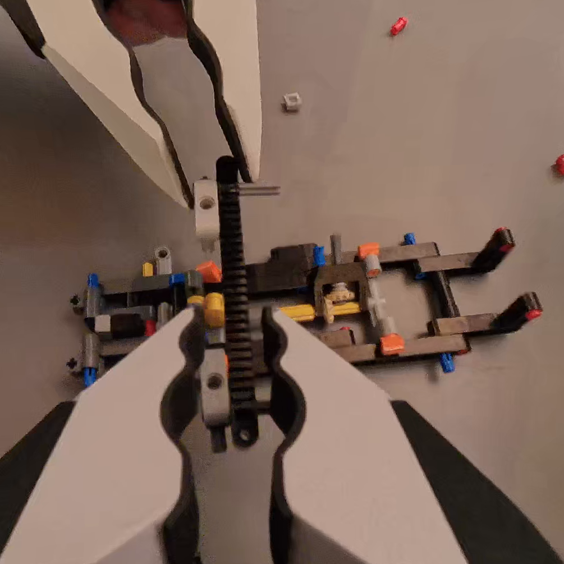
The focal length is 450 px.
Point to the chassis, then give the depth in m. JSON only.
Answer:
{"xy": [425, 260], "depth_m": 0.225}

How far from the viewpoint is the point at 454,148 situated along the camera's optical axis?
268 millimetres

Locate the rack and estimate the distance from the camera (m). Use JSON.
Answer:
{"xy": [235, 294], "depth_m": 0.147}

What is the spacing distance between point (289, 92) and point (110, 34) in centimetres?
15.1

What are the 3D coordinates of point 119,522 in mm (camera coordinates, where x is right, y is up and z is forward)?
(-25, -37, 61)

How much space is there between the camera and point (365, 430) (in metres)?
0.085

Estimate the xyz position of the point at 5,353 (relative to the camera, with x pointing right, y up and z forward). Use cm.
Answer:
(-13.4, -3.5, 20.1)

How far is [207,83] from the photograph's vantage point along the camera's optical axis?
0.944 ft

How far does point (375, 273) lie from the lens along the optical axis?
0.707 feet

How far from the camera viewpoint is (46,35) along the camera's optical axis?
0.145m

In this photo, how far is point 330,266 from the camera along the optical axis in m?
0.209

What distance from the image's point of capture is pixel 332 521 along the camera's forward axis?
2.58 inches

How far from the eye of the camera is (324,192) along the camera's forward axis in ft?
0.827
